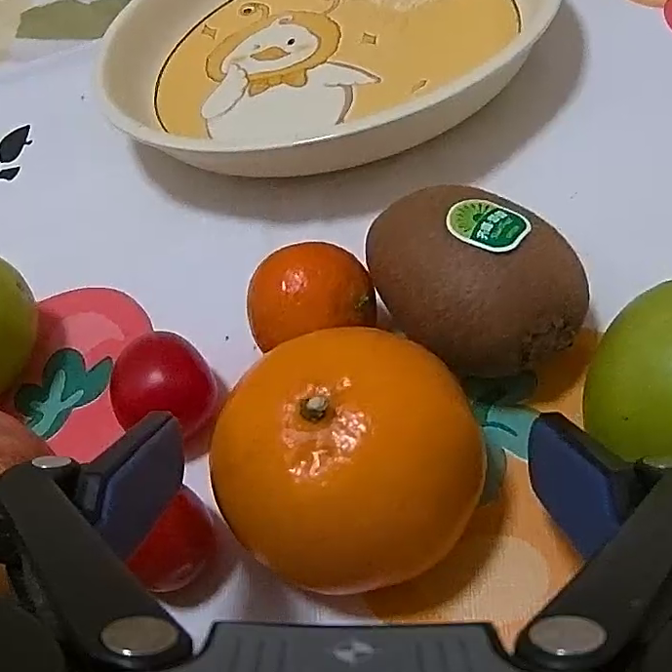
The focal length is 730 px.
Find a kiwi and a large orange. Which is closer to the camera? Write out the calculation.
Kiwi: at (477, 288), depth ≈ 17.1 cm
Large orange: at (347, 458), depth ≈ 13.8 cm
Depths: 13.8 < 17.1
Closer: large orange
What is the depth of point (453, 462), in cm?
14.2
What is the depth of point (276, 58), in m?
0.31
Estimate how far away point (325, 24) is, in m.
0.32
